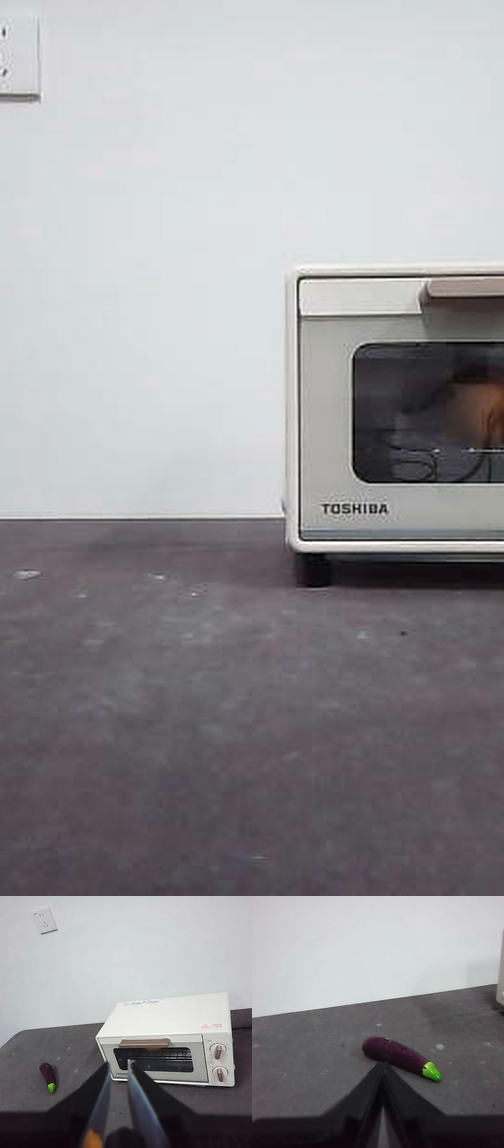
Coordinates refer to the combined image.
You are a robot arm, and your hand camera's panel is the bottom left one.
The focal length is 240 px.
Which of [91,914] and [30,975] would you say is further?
[30,975]

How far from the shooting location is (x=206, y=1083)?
657 mm

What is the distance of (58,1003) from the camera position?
117.1 centimetres

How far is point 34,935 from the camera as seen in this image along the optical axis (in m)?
1.001

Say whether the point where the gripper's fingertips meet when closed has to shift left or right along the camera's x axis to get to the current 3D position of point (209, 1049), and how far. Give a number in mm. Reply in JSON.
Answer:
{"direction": "right", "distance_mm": 207}

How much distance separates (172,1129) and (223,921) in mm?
907

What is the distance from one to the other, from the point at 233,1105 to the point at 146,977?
587 millimetres

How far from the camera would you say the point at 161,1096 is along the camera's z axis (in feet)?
0.300

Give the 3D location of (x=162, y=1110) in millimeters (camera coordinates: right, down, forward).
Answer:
(12, 30, 81)

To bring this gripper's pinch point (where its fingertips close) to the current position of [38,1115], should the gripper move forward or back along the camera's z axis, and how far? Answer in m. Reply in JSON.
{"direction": "back", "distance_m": 0.078}

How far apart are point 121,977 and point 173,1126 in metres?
0.987

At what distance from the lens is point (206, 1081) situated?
2.146 feet

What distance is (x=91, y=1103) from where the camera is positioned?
84 millimetres

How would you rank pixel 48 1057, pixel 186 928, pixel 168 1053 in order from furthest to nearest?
pixel 48 1057
pixel 186 928
pixel 168 1053

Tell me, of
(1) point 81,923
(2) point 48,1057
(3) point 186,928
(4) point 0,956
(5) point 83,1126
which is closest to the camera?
(5) point 83,1126

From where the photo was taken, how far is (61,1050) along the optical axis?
1.040 m

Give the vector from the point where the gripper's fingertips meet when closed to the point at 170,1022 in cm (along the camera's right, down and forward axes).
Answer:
(12.4, -2.3, 50.8)

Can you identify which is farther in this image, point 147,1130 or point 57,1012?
point 57,1012

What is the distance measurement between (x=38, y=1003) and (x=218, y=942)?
87.2cm

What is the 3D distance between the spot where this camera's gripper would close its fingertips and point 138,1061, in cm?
57.0

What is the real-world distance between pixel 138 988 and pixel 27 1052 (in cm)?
58.9

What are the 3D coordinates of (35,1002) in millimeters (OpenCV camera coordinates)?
(-461, -100, 1200)

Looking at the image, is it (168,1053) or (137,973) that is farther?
(137,973)

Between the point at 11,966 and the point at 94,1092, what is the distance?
1.186 meters

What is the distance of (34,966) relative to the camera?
1089mm

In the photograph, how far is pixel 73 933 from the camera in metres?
0.963

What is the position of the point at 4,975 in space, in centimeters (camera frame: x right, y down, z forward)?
(-58.8, -22.9, 114.5)
